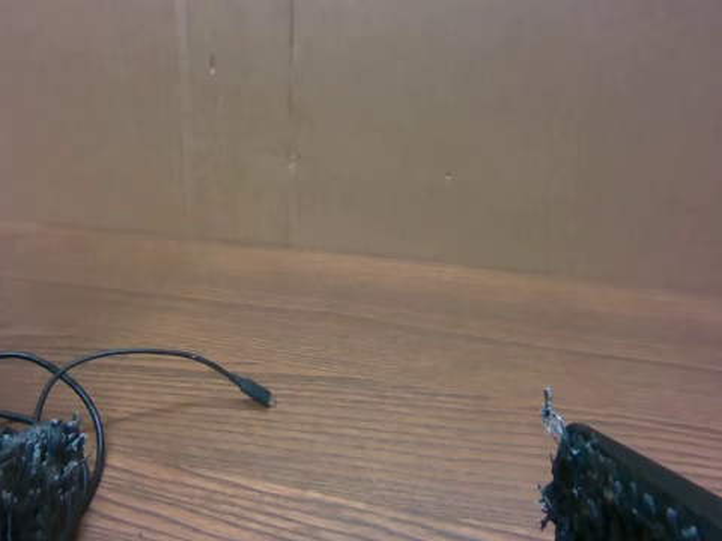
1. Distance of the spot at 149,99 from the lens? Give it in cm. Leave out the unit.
59.8
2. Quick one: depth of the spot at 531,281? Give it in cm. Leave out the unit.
60.0
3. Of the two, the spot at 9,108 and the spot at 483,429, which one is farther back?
spot at 9,108
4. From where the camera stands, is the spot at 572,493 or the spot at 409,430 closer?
spot at 572,493
